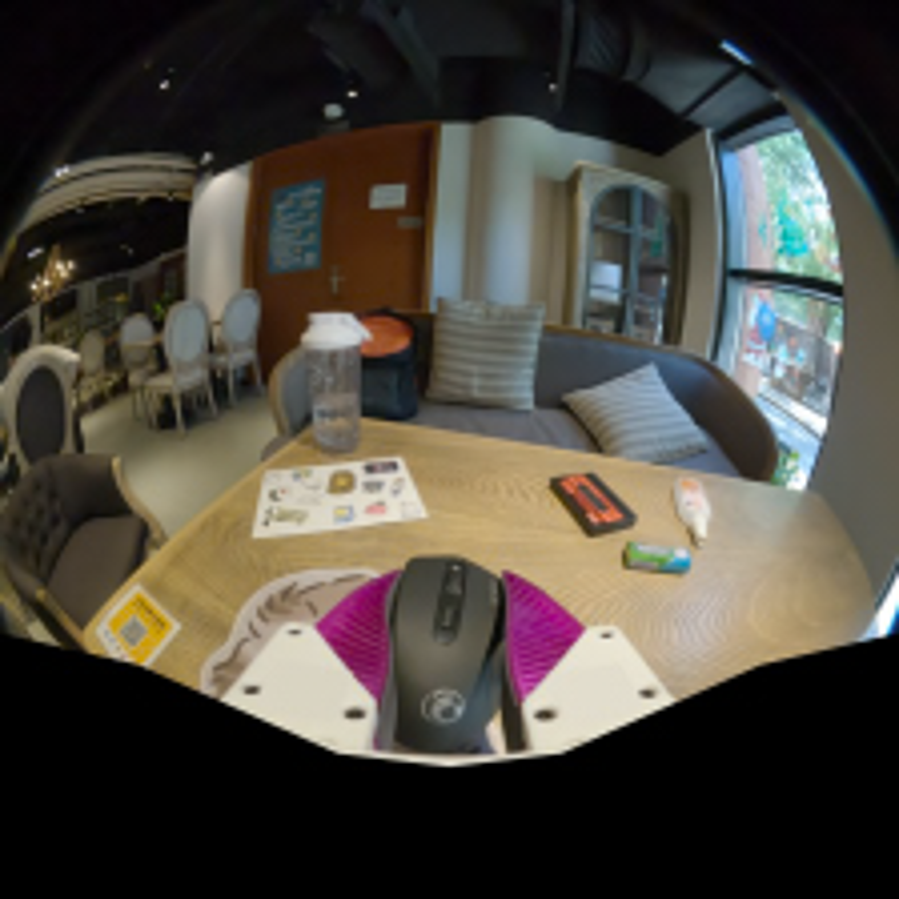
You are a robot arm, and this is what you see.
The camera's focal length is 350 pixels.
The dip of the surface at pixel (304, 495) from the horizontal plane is 1 degree.
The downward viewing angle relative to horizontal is 28 degrees.
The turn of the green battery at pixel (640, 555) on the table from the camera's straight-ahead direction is 77 degrees.
